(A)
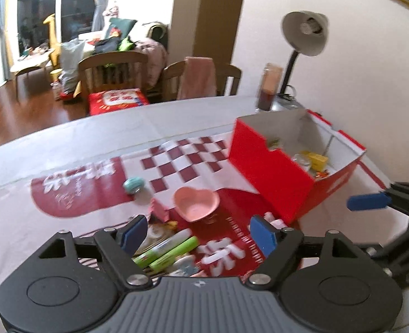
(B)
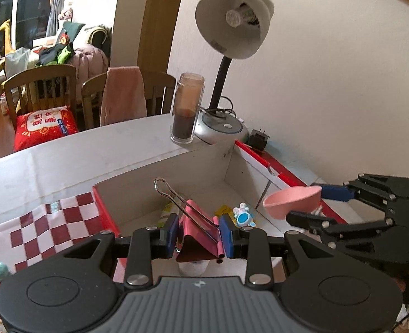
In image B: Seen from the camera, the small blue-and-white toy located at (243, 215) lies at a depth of 313 millimetres.
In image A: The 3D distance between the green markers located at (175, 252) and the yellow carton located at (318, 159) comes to 384 millimetres.
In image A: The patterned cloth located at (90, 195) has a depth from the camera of 340 millimetres.
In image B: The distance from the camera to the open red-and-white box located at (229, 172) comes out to 439 millimetres.
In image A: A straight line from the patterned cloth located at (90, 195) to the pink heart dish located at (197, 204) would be 197 millimetres long.
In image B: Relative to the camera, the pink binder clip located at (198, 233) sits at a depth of 130 millimetres.
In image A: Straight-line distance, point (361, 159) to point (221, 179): 565 millimetres.
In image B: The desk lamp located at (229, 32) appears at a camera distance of 341 millimetres.
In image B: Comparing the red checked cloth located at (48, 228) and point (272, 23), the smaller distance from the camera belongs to the red checked cloth located at (48, 228).
